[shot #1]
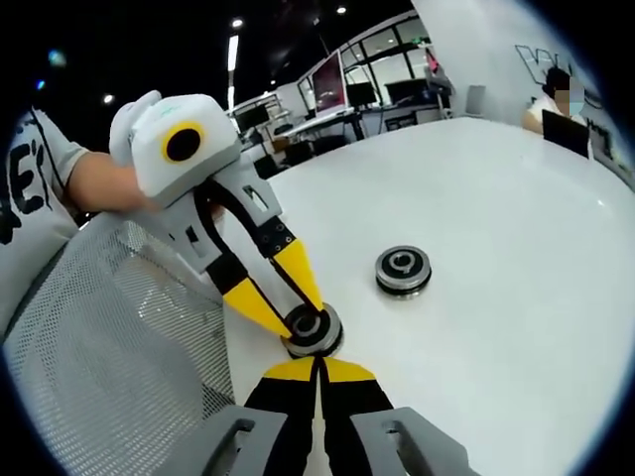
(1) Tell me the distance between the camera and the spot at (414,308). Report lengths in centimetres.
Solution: 13.5 centimetres.
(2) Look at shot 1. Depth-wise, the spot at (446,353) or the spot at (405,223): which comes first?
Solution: The spot at (446,353).
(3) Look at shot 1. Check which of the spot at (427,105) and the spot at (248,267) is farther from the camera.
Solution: The spot at (427,105).
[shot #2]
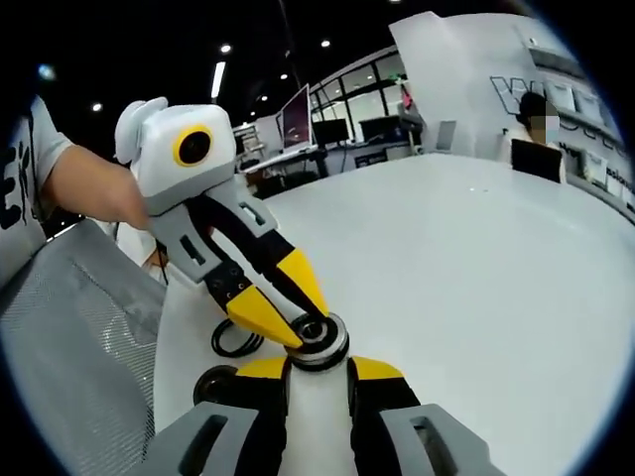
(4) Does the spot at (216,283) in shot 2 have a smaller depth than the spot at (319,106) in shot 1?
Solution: Yes.
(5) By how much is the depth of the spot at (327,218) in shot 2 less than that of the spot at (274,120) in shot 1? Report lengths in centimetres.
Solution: 312.8 centimetres.
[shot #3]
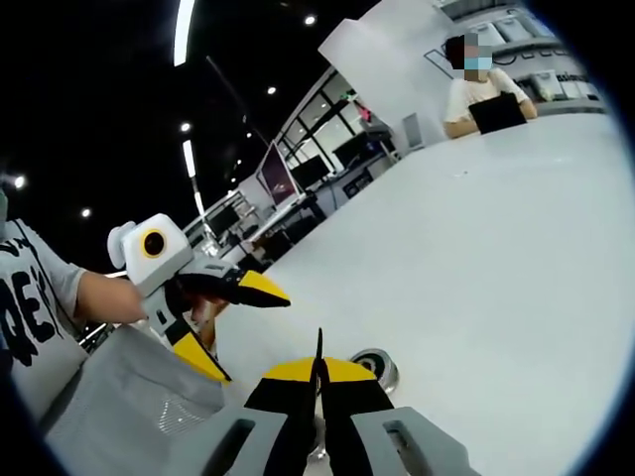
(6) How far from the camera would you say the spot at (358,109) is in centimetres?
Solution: 203.3 centimetres.
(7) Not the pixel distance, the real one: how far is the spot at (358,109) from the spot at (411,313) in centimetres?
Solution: 258.8 centimetres.
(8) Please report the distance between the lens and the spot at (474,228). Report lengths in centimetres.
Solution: 21.2 centimetres.
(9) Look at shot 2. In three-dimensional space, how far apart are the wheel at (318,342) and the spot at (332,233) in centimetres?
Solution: 19.4 centimetres.
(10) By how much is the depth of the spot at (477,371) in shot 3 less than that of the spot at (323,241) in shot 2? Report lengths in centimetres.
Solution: 18.7 centimetres.
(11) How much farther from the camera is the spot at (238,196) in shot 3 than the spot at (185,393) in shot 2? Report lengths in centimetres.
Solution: 425.6 centimetres.
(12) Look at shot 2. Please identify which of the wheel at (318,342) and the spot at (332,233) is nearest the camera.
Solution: The wheel at (318,342).
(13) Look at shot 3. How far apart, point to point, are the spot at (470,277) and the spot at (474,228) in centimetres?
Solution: 8.9 centimetres.
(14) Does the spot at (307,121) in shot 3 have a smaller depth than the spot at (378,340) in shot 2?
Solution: No.
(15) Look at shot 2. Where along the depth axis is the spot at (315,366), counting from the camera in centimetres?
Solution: 11.6 centimetres.
